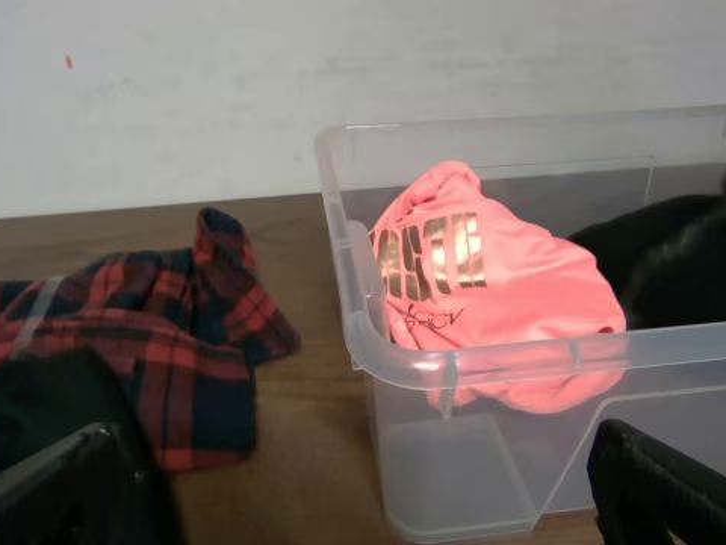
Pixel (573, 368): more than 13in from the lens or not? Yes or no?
no
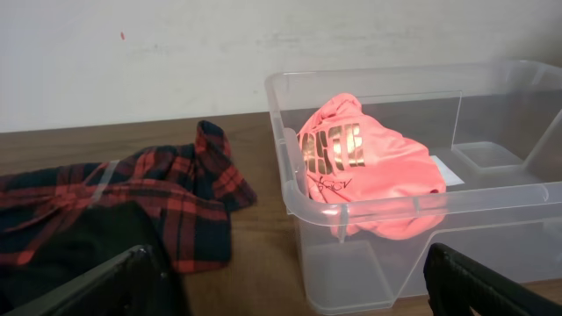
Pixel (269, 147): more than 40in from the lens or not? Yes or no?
no
